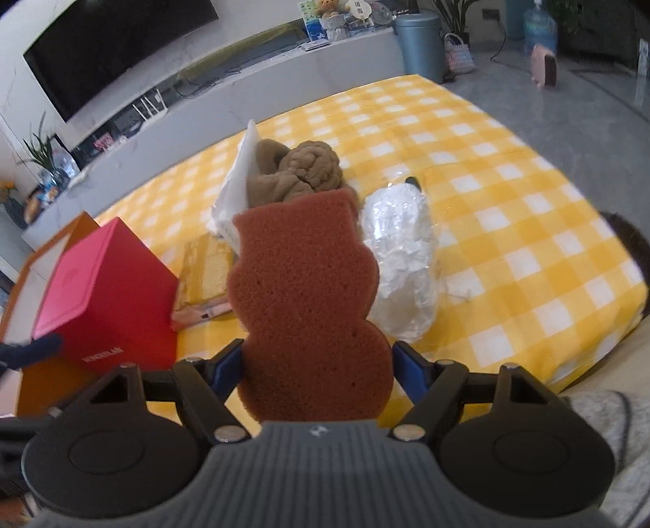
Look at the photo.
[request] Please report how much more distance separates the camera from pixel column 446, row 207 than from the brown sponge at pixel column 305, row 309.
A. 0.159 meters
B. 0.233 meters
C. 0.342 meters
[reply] A.
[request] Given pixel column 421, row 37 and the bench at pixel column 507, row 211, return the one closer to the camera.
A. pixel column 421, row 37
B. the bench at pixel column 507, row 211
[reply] B.
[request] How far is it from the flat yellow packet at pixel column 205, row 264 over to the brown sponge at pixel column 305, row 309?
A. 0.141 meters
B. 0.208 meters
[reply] B.
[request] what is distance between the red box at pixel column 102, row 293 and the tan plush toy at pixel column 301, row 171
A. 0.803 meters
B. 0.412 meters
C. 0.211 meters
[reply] C.
